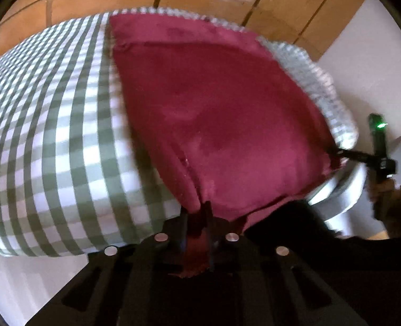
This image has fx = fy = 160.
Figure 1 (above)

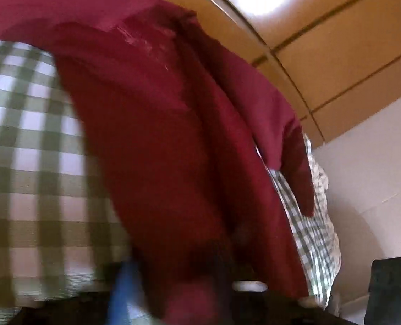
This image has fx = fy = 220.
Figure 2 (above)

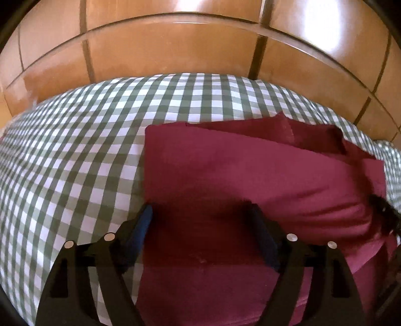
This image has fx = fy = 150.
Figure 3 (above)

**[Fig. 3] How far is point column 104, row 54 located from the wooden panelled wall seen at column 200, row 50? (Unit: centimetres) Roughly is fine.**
22cm

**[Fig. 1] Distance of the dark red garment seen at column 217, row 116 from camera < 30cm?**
yes

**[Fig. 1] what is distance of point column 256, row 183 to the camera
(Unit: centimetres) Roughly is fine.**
15cm

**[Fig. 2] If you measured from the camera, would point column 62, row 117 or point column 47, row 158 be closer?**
point column 47, row 158

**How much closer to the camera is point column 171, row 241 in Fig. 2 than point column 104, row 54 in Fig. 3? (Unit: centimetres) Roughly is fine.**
12cm

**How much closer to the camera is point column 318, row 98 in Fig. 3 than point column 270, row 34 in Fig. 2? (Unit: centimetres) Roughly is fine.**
19cm

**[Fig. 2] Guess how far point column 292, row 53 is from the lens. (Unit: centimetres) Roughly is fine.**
52cm

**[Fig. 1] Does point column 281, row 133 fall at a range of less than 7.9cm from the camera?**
no

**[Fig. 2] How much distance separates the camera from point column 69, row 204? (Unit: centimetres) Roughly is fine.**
10cm

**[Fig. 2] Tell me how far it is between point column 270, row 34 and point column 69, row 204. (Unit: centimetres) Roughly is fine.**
56cm

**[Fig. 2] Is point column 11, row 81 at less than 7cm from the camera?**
no

